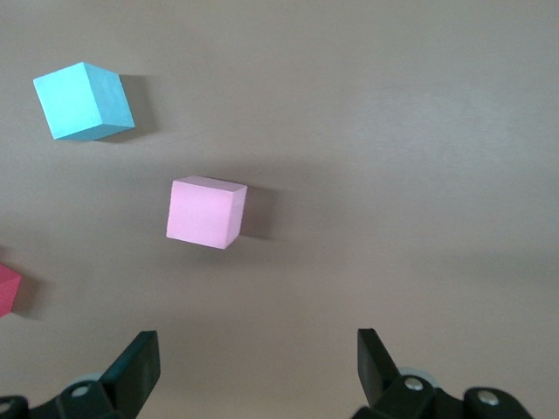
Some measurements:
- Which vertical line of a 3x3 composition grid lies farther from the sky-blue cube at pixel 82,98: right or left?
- right
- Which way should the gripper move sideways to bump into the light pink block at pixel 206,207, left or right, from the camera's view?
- left
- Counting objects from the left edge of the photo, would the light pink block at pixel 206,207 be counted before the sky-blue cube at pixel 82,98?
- no
